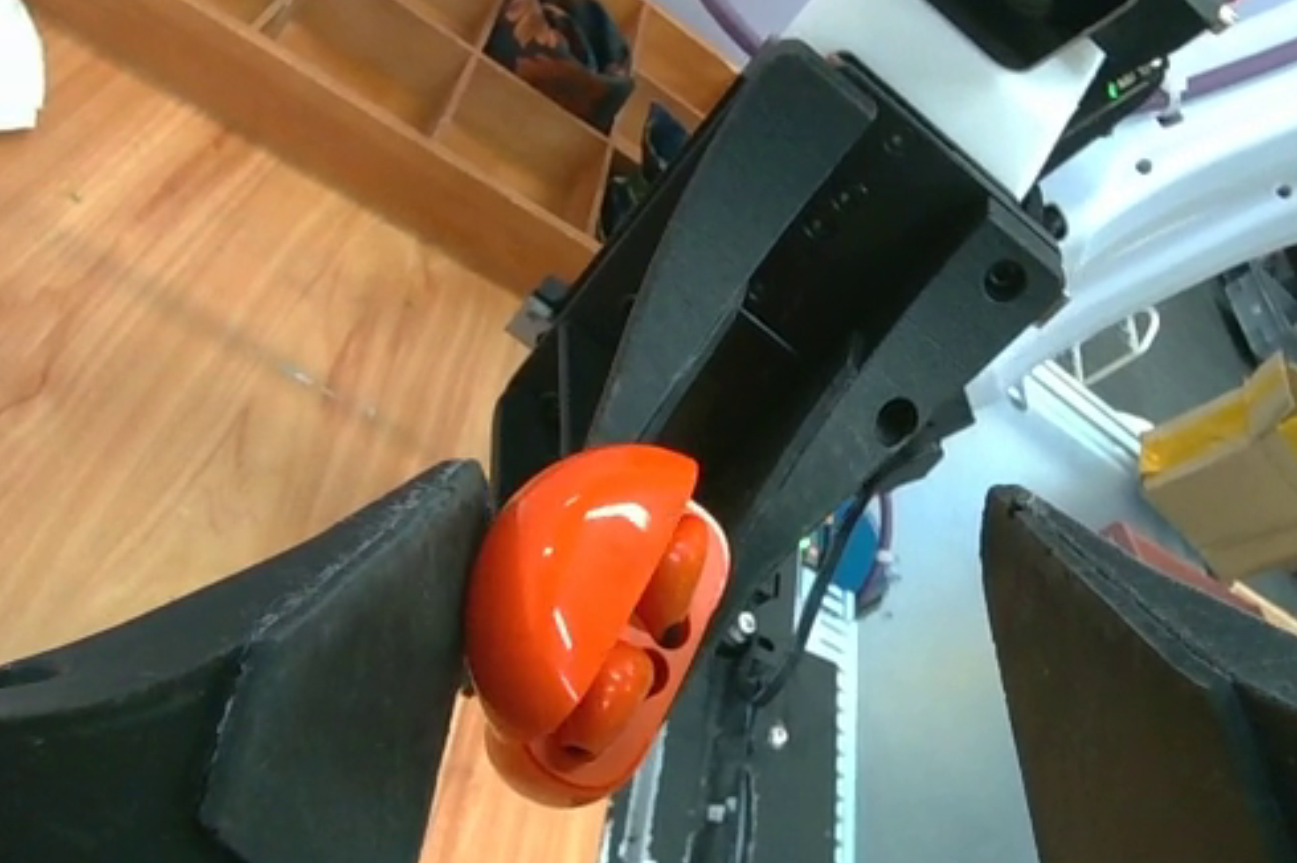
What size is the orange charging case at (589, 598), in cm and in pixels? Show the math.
Real size ≈ 4.9 cm
Opposite edges: (505, 777), (660, 449)
Size in the image = √((660 − 505)² + (777 − 449)²) = 363 px
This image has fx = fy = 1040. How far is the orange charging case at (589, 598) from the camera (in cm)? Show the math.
Distance = focal length × real size ÷ size in the image = 1040 × 4.9 ÷ 363 = 14.0 cm
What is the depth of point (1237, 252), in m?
0.424
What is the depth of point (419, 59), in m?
0.522
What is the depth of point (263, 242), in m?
0.437
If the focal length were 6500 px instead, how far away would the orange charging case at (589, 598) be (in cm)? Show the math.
Distance = focal length × real size ÷ size in the image = 6500 × 4.9 ÷ 363 = 87.7 cm
